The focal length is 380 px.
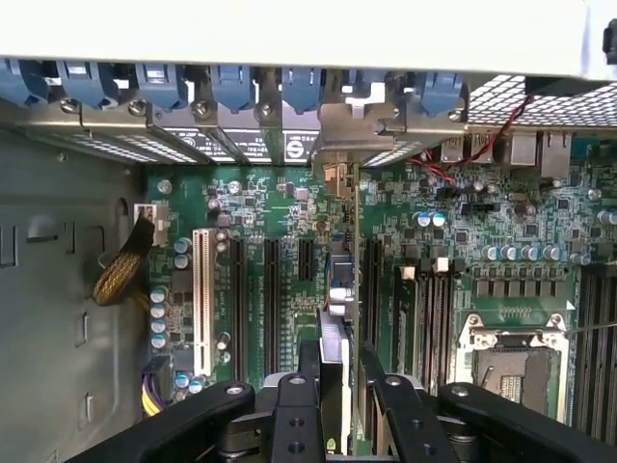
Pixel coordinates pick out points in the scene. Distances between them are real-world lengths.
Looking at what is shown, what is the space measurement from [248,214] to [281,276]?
0.139 feet

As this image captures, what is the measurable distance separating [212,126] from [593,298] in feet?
0.848

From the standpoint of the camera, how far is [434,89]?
0.108m

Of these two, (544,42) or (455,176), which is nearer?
(544,42)

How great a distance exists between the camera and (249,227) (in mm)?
230

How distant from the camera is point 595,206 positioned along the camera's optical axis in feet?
0.793

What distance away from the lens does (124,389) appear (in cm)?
21.1

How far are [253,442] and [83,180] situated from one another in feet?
0.453

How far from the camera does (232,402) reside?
0.095 m

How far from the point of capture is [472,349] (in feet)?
0.793

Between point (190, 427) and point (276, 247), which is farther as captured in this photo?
point (276, 247)

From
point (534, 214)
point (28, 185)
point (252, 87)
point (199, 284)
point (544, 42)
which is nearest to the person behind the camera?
point (544, 42)

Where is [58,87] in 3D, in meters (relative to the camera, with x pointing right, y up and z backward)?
(-0.075, 0.045, -0.113)

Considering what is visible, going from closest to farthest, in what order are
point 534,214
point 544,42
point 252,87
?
1. point 544,42
2. point 252,87
3. point 534,214

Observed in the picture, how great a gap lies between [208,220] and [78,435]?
0.405ft

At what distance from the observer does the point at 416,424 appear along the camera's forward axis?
8.3 cm

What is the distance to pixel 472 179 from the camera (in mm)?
234

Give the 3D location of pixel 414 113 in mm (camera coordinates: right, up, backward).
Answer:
(34, 39, -121)

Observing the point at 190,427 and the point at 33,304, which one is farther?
the point at 33,304

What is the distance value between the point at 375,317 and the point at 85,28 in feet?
0.669

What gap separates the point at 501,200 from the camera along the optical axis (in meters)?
0.238

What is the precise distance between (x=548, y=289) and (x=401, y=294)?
0.304ft

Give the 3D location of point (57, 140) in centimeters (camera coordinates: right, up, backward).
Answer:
(-9.0, 3.4, -13.5)
